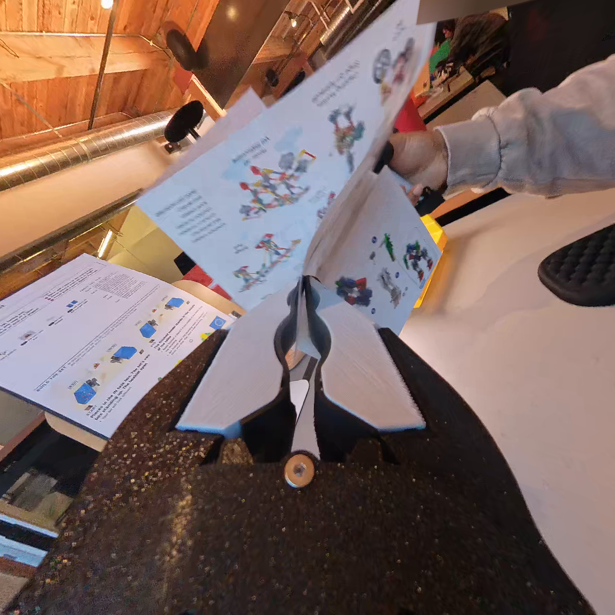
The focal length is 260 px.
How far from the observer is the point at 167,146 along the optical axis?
4354 mm

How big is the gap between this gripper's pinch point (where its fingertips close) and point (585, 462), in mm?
319

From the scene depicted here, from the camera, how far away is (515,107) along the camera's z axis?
302mm

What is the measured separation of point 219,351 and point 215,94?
4.892m

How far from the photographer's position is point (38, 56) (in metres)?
2.345

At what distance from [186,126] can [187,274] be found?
86.29 inches

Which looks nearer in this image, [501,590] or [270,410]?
[501,590]

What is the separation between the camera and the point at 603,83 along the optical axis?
0.274m

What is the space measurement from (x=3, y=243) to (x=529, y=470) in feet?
14.082

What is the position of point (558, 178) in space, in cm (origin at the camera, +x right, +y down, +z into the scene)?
(31.0, -16.0, 31.9)

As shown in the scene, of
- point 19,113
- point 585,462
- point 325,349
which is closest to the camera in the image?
point 325,349

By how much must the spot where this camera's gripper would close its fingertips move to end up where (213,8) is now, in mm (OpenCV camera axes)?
(-1106, -3518, 2892)

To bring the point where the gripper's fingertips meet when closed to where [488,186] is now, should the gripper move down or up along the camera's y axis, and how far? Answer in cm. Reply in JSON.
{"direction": "up", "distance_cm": 14.9}

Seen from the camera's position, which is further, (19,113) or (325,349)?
(19,113)

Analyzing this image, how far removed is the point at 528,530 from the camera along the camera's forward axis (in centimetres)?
4.7

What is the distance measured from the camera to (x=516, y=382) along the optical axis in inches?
12.82

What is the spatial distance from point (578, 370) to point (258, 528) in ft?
1.327

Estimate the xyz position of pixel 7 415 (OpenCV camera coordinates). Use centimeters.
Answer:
(-297.2, 107.2, 255.9)

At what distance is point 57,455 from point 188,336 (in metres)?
1.930

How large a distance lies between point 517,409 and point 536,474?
7.0 cm

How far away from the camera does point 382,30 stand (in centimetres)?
11.4

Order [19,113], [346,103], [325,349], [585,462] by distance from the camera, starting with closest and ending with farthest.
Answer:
[325,349] → [346,103] → [585,462] → [19,113]

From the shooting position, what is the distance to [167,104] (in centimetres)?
413.4

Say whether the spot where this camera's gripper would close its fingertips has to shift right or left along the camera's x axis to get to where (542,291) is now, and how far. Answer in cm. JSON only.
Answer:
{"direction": "right", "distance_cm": 35.5}

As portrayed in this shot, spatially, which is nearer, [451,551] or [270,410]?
[451,551]

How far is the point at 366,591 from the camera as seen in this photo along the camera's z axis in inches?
1.51

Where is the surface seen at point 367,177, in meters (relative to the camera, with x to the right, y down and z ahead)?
(0.041, -0.088, 0.175)
